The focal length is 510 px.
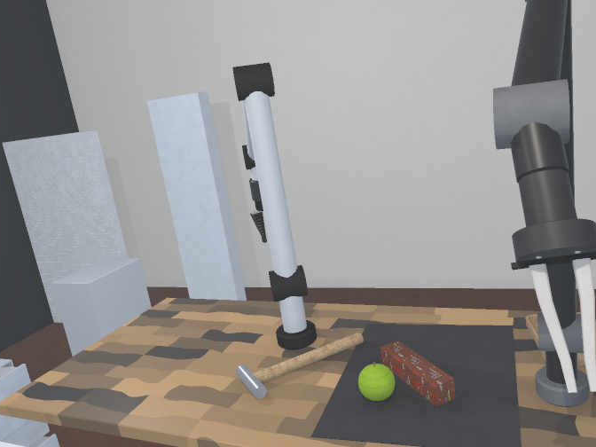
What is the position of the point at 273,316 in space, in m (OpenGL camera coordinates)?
(-0.067, -0.255, -1.421)

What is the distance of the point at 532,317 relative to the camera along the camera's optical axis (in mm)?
1152

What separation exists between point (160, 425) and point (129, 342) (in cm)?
44.4

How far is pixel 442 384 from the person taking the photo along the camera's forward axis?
90.7 cm

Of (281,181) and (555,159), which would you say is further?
(281,181)

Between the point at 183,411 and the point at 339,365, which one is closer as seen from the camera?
the point at 183,411

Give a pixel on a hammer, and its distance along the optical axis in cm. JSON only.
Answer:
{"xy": [293, 364], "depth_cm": 110.5}

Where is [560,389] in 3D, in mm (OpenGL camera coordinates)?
(444, -281, -847)

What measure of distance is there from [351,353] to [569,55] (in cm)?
73.7

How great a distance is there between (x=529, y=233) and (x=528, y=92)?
0.148m

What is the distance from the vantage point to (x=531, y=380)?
942mm

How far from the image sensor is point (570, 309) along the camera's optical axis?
2.699ft

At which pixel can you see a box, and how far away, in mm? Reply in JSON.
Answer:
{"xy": [419, 373], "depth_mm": 948}

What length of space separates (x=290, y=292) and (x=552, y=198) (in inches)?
30.48

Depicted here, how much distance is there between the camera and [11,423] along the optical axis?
201.6cm

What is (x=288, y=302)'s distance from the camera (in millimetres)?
1202

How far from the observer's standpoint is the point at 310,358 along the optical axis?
1.122 metres

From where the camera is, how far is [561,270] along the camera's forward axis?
2.641ft

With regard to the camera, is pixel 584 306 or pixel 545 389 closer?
pixel 584 306
